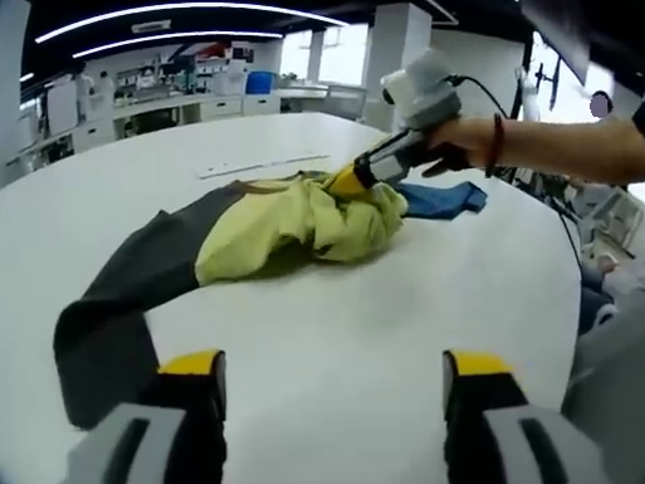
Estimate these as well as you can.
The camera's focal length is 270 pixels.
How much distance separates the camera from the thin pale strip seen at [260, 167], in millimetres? 489 millimetres from the camera.
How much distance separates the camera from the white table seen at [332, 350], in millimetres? 191 millimetres from the camera.
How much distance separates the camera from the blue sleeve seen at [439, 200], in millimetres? 431 millimetres from the camera.
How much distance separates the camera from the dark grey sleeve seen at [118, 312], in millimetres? 180 millimetres from the camera.
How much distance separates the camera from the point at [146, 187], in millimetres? 391 millimetres from the camera.
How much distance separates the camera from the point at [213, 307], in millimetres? 212 millimetres from the camera.
